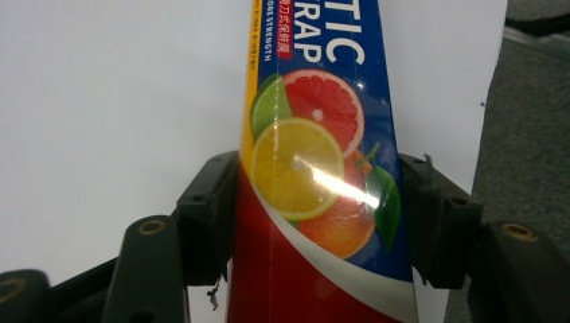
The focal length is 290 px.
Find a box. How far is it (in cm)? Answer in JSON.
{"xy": [321, 268], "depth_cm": 7.2}
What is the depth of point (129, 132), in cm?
15.6
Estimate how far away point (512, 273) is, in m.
0.052
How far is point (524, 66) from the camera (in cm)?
102.4
